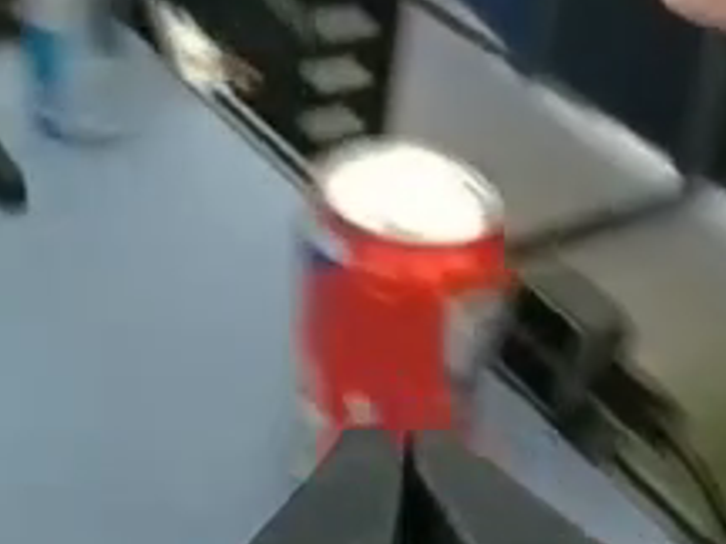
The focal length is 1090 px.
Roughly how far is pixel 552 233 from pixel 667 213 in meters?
0.306

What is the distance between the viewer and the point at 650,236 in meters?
2.327

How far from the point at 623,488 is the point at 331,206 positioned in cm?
17.9

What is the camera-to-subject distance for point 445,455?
99mm

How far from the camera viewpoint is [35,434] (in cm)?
42.0

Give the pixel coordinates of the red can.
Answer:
[398, 300]

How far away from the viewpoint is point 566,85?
2.784 meters

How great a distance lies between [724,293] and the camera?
2172 mm

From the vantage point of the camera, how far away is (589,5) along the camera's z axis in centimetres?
265.3

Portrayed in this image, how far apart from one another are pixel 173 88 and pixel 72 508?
0.350 m

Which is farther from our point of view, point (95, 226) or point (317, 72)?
point (317, 72)

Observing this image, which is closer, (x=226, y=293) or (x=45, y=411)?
(x=45, y=411)

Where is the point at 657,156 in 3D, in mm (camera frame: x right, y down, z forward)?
(681, -269, 2586)

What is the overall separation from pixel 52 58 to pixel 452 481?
536mm

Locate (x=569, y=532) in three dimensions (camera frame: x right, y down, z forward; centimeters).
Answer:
(1.5, 1.9, 8.2)

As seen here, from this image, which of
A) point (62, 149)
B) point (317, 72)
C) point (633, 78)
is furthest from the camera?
point (633, 78)

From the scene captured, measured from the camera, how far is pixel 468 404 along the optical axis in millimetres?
377

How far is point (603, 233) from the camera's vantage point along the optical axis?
7.591 ft
